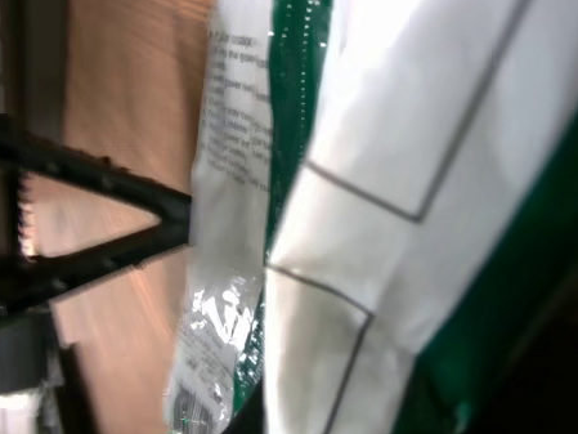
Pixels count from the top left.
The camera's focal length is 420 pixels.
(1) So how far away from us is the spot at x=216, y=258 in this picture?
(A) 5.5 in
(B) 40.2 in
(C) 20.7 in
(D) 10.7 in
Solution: (A)
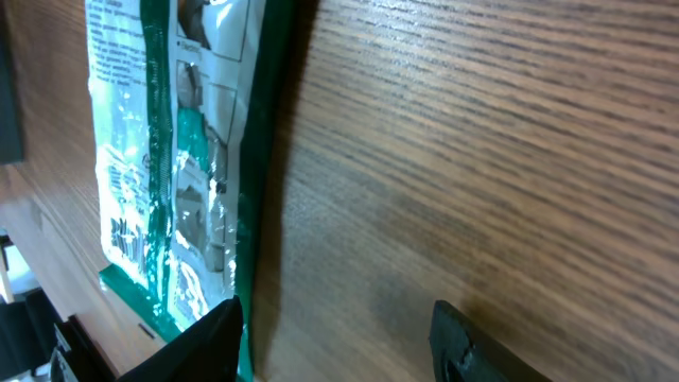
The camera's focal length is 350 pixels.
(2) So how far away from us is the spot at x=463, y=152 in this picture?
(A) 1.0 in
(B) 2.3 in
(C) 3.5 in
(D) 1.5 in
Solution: (C)
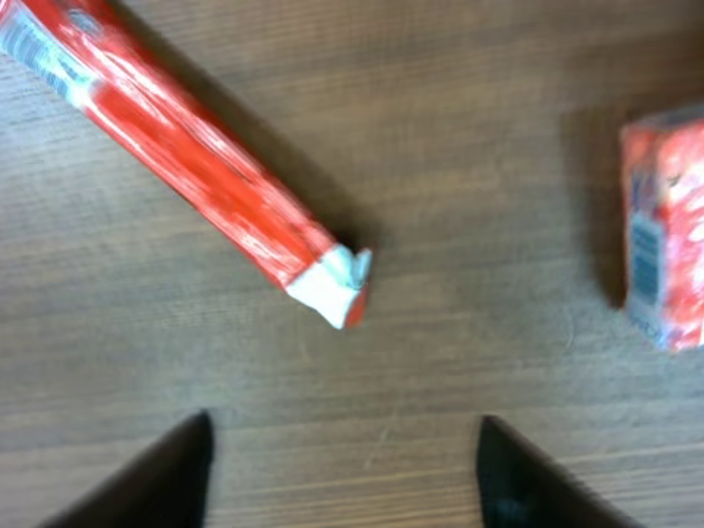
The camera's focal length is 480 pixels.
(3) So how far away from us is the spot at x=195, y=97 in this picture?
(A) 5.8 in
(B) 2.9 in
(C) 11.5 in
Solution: (A)
